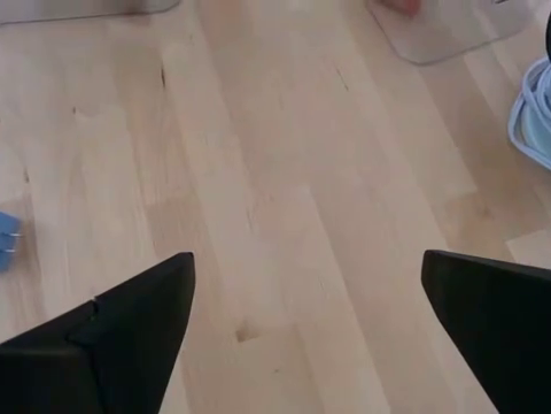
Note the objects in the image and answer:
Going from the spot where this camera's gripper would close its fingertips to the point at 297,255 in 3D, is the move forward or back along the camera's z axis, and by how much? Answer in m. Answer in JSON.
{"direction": "forward", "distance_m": 0.200}

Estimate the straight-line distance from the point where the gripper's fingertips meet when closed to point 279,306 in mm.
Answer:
198

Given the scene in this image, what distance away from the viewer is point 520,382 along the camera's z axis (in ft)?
0.233

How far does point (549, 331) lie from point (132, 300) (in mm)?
76

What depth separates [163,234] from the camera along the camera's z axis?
1.036ft

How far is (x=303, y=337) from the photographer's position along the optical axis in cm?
29.1

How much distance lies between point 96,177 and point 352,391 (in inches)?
10.89

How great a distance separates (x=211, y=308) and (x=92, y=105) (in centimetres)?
22.2

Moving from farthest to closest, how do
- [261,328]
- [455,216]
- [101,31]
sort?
1. [101,31]
2. [455,216]
3. [261,328]

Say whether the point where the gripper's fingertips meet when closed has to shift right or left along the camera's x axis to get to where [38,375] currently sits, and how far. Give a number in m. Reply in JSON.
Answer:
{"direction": "left", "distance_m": 0.042}

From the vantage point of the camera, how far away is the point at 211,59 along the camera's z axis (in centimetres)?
36.6

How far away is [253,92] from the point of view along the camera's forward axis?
0.355 meters

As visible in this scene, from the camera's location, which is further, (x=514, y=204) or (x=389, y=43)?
(x=389, y=43)

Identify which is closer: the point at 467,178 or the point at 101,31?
the point at 467,178

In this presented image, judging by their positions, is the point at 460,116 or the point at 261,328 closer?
the point at 261,328

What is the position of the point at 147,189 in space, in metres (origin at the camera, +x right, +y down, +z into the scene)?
(-0.112, -0.016, 0.327)

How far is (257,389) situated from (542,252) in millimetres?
258

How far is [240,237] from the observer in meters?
0.314

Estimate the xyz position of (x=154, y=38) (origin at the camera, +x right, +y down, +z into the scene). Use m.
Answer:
(-0.121, -0.169, 0.373)

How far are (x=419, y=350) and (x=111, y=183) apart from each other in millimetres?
291

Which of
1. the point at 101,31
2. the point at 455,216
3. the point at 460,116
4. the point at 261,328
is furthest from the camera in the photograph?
the point at 101,31

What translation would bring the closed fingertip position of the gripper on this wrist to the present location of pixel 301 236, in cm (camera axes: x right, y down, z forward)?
(1.0, 0.6, 20.5)

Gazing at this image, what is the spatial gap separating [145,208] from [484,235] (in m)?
0.290

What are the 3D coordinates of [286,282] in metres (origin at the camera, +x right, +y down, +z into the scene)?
(0.009, 0.061, 0.303)

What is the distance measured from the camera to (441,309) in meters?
0.098

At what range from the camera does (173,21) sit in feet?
1.244

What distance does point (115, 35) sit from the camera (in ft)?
1.230
